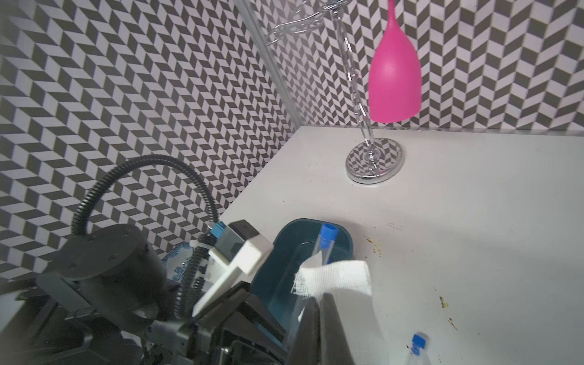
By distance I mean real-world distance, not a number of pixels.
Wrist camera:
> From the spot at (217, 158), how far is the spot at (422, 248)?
They're about 61.7 centimeters apart.
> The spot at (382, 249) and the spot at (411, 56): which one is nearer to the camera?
Looks like the spot at (411, 56).
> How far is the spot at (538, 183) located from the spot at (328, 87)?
53.0 centimeters or so.
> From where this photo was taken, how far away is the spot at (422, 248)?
It's roughly 35.6 centimeters from the lens.
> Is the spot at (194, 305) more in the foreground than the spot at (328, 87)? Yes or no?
Yes.
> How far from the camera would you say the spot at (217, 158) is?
I'd say 67.3 centimeters.
